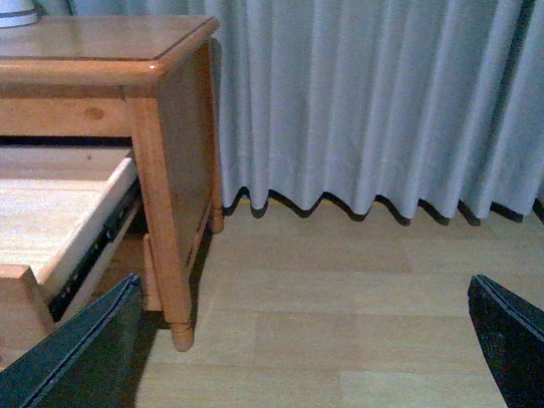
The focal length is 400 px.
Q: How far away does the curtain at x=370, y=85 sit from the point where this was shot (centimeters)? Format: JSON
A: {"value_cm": 87.5}
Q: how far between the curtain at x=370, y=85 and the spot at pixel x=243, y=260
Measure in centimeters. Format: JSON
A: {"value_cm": 48.7}
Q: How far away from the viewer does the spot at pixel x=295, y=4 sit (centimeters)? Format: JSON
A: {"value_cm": 80.4}
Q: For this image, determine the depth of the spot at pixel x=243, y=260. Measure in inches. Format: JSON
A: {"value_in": 36.8}
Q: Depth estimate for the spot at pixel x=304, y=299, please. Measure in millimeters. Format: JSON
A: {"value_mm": 824}
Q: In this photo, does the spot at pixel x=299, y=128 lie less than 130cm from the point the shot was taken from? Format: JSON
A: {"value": true}
